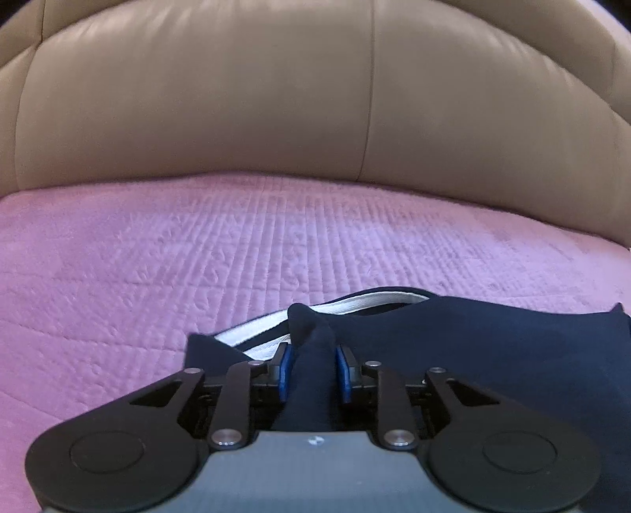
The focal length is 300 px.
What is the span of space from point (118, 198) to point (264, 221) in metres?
0.23

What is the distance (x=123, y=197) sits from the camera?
33.4 centimetres

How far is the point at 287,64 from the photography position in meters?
0.32

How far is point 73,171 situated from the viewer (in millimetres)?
358

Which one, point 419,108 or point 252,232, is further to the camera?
point 419,108

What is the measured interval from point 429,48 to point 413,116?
0.389ft

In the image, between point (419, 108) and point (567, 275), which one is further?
point (419, 108)

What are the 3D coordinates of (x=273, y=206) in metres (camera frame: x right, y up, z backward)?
(-0.047, 0.080, -0.333)

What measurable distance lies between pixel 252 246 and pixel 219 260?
0.116 feet

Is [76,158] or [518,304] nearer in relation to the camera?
[518,304]

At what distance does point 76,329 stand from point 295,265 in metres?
0.18

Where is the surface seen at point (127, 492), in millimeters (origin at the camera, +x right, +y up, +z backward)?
(-35, -40, -35)

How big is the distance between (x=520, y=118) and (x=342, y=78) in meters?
0.32

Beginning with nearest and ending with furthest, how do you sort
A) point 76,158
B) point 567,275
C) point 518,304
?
point 518,304 < point 567,275 < point 76,158

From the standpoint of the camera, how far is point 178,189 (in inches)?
14.17

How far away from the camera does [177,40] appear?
0.28 meters

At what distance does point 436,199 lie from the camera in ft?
1.36

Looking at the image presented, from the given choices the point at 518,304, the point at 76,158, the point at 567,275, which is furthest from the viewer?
the point at 76,158

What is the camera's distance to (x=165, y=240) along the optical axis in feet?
0.85

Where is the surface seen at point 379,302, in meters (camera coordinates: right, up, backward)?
(0.041, -0.016, -0.179)

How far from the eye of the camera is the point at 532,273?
278 mm

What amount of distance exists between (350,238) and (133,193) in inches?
12.06

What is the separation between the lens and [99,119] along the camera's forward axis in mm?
320
